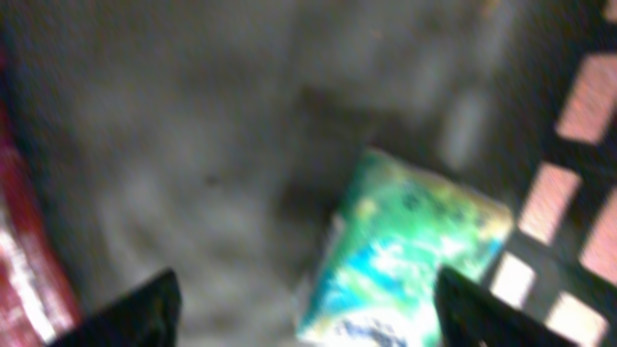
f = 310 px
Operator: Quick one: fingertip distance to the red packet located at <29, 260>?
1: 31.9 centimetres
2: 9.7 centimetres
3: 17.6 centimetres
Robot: 2
